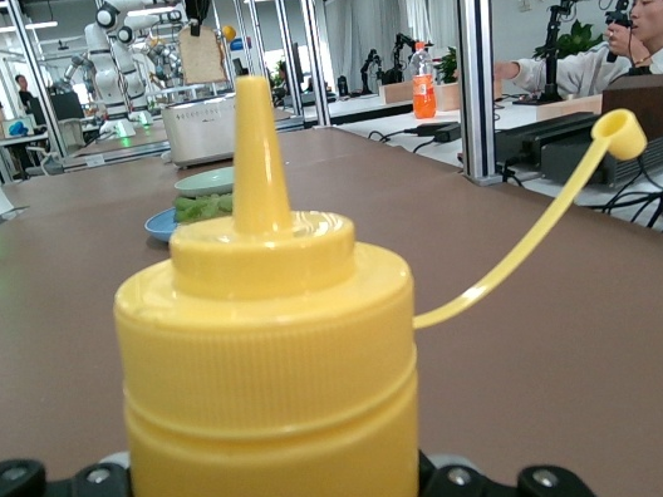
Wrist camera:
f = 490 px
distance from camera to the point at 5,470: 3.9 inches
the point at 583,383 / the point at 440,127 distance: 42.7 inches
straight-line distance the point at 398,408 to the point at 438,422: 8.4 inches
